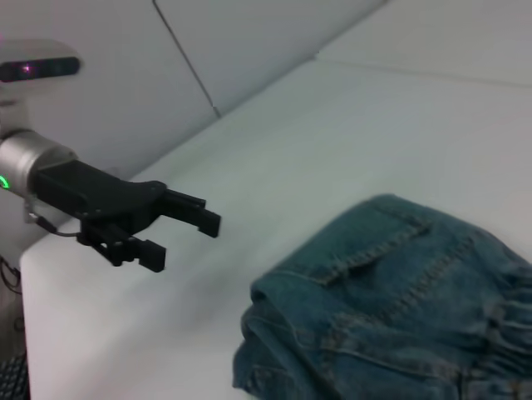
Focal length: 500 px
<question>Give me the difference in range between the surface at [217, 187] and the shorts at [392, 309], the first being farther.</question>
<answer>0.317 m</answer>
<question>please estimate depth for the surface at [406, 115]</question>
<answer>0.596 m</answer>
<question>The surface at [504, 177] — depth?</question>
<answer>0.432 m</answer>
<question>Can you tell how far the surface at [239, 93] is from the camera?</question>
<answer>0.898 m</answer>
